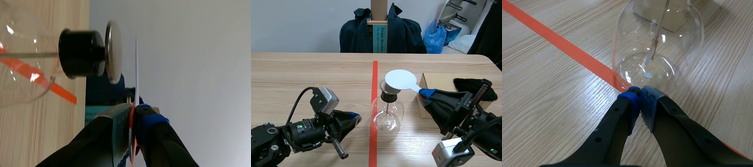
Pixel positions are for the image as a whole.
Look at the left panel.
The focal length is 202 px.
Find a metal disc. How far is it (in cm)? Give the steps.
Location: (113, 52)
Opposite edges: (113, 21), (113, 83)
Size in the image = 83 − 21 = 62 px
Real size ≈ 5.0 cm
Distance = focal length × real size / size in the image = 202 × 5.0 / 62 = 16.3 cm
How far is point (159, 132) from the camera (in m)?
0.09
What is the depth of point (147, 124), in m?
0.10
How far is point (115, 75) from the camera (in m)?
0.17
